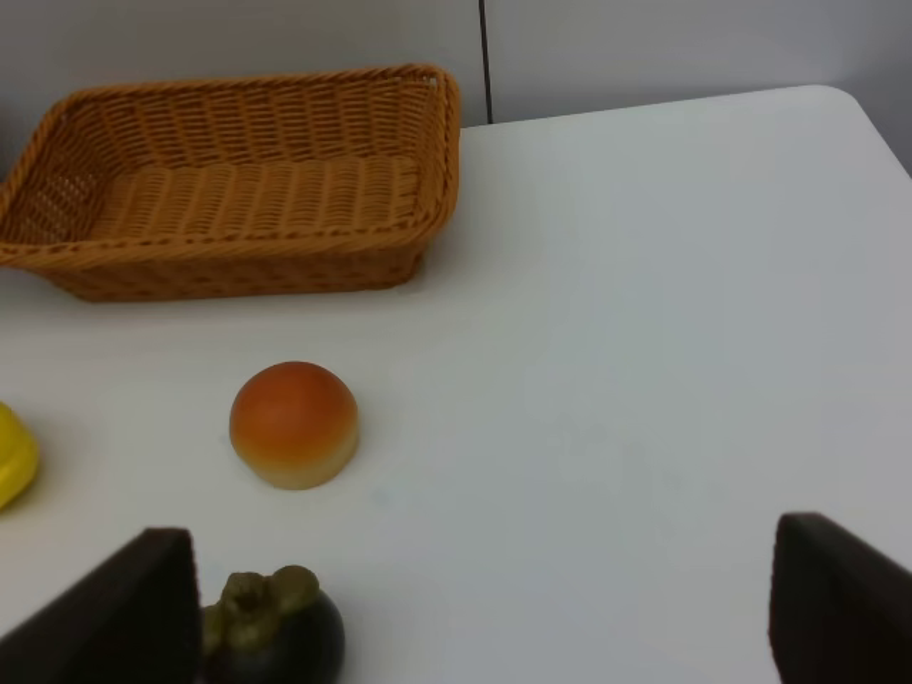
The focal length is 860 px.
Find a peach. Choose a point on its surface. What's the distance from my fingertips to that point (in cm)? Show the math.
Where the fingertips would meet: at (487, 568), depth: about 12.0 cm
Peach: at (292, 423), depth: about 42.8 cm
Ahead = object depth - fingertip depth = 42.8 - 12.0 = 30.8 cm
Right of the fingertips: about -8.5 cm
Down from the fingertips: about 0.7 cm
Straight-line distance = sqrt(ahead^2 + right^2 + down^2) = sqrt(30.8^2 + (-8.5)^2 + 0.7^2) = 32.0 cm
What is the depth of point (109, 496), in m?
0.467
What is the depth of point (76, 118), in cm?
65.2
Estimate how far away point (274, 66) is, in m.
0.694
